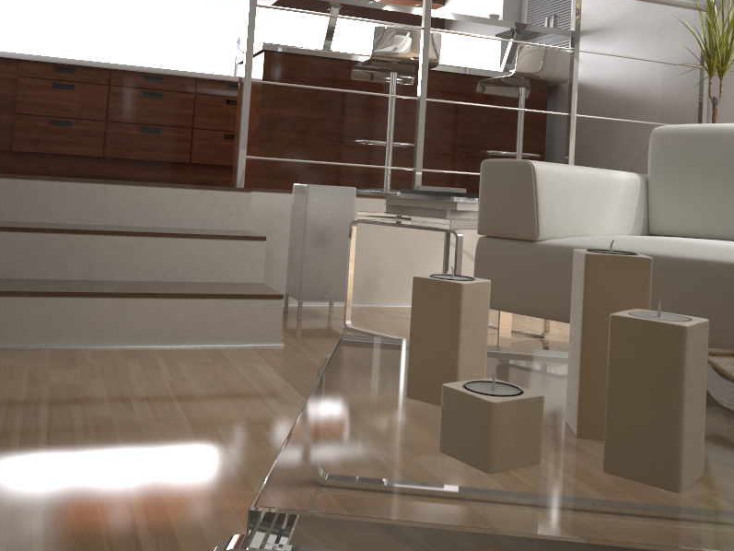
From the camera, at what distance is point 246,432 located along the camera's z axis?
161 centimetres

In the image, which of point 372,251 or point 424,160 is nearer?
point 372,251

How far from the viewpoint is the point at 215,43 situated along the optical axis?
647 cm

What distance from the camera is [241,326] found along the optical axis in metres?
2.39

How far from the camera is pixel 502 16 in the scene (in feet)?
18.5

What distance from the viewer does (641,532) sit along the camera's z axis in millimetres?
620

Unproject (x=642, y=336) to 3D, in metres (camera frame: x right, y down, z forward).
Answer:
(0.23, 0.05, 0.71)

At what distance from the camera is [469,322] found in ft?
2.99

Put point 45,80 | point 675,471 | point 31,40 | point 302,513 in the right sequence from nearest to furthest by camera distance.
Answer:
point 302,513 < point 675,471 < point 45,80 < point 31,40

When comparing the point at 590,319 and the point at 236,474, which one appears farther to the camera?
the point at 236,474

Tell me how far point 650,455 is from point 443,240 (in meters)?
2.73

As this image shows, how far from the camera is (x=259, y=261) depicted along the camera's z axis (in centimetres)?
264

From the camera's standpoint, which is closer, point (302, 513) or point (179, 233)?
point (302, 513)

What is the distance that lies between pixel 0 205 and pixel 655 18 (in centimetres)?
338

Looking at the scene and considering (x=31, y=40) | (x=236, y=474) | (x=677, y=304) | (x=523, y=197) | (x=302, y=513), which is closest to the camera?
(x=302, y=513)

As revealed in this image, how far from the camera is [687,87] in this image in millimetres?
4000

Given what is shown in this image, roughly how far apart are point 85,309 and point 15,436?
2.49ft

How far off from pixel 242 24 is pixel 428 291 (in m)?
6.10

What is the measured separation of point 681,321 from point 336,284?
7.42 ft

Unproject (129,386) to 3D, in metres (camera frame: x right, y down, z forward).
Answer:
(-0.54, 0.25, 1.88)

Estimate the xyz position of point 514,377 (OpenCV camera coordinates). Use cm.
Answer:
(19, 13, 109)

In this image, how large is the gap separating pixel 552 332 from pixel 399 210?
0.76m

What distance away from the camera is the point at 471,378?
925 millimetres
